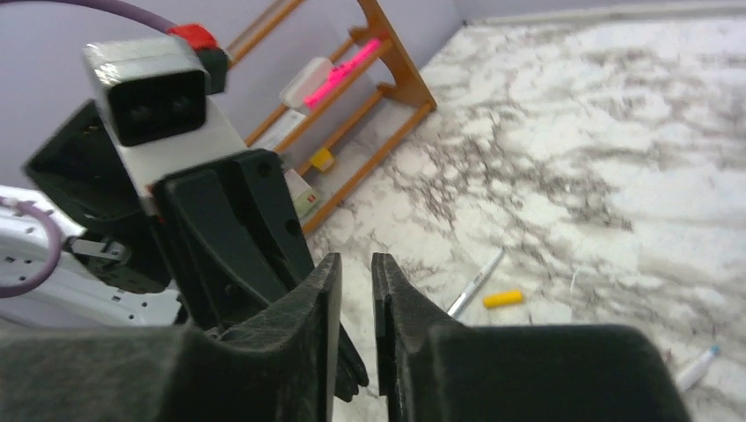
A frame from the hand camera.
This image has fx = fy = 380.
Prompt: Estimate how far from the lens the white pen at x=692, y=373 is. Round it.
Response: approximately 28 cm

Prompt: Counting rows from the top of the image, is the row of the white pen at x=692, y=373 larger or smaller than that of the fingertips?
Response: larger

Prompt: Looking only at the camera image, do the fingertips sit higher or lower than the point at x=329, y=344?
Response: higher

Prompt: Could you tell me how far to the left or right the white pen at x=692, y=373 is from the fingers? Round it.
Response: right: 25 cm

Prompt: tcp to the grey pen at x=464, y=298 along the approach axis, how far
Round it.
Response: approximately 12 cm

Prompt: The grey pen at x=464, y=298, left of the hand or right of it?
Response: right

